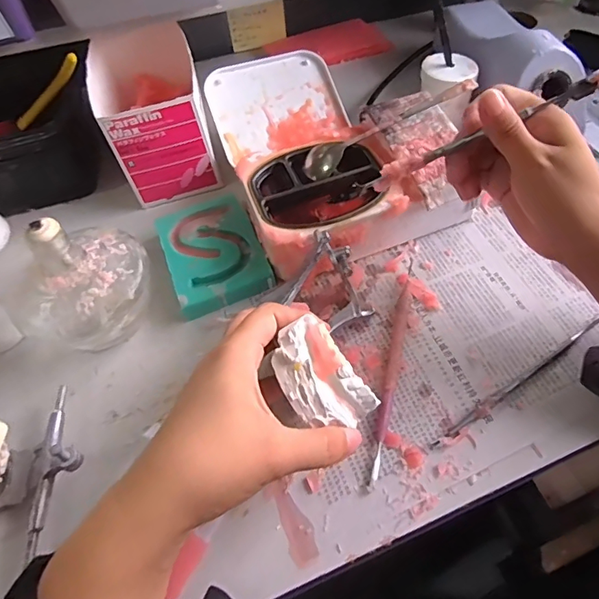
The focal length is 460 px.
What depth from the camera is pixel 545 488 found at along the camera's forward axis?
1.499ft

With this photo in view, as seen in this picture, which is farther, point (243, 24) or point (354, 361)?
point (243, 24)

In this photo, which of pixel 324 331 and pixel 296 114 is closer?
pixel 324 331

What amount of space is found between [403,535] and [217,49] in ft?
1.925

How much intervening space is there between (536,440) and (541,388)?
36mm

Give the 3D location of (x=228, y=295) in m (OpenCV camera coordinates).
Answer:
(-0.055, -0.006, 0.372)

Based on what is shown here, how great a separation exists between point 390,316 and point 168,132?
0.803 feet

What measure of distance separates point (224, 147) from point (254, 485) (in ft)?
1.002

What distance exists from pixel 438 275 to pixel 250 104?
245 millimetres

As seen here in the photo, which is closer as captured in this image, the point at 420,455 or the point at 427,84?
the point at 420,455

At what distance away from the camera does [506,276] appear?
37.2 cm

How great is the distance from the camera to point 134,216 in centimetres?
44.9

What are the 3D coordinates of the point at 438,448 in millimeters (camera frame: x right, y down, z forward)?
(91, 93, 309)

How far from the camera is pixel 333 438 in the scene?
25.0cm

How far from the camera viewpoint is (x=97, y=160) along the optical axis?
48.0 cm

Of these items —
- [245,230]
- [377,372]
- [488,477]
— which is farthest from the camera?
[245,230]

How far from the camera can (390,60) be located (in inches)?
21.83

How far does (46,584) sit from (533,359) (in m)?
0.307

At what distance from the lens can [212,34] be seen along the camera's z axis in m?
0.573

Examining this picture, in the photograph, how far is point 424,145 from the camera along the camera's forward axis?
0.372m

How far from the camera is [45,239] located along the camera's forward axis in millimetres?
305

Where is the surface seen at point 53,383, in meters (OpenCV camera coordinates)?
(-0.177, 0.057, 0.367)

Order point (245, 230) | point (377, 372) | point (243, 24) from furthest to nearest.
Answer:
point (243, 24), point (245, 230), point (377, 372)
